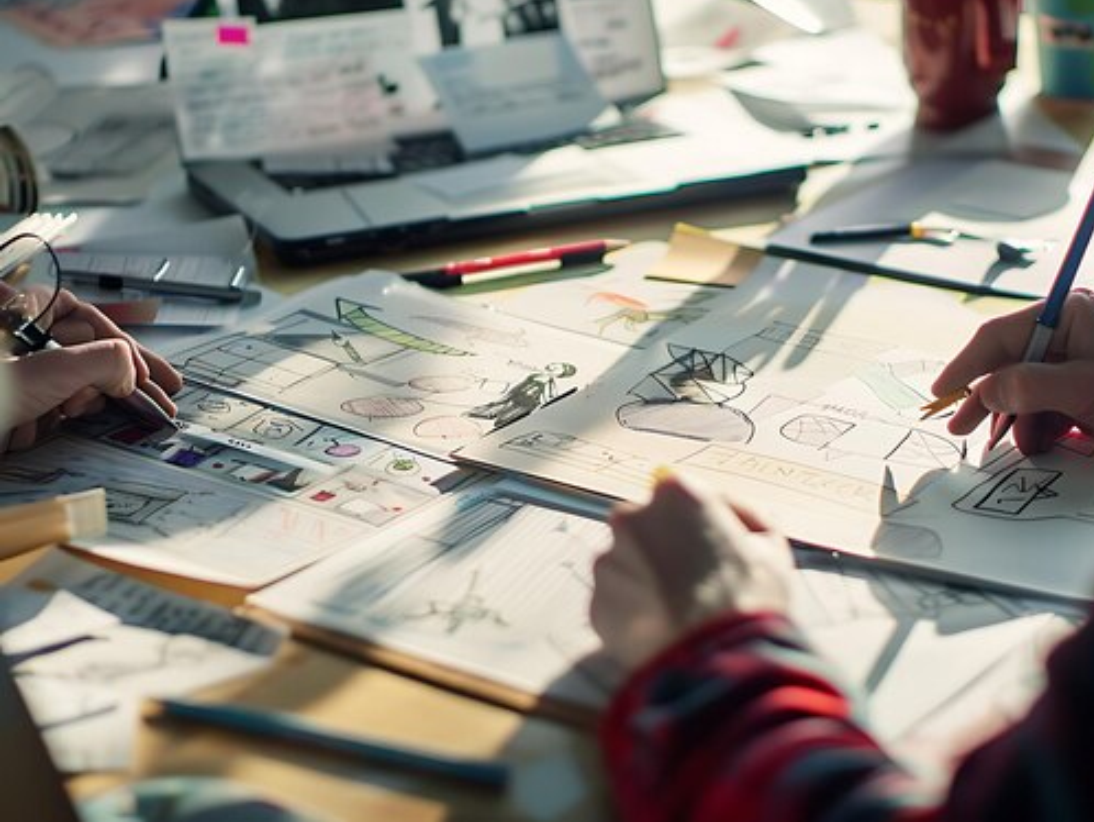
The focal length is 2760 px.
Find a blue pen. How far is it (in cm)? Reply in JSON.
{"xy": [335, 739], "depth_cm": 112.8}
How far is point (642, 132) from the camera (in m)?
1.776
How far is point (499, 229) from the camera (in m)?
1.631
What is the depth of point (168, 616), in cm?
121.0
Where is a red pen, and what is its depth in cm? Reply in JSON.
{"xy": [517, 262], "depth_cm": 156.8}
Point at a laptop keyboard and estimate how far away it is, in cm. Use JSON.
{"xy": [449, 154], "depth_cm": 175.5}
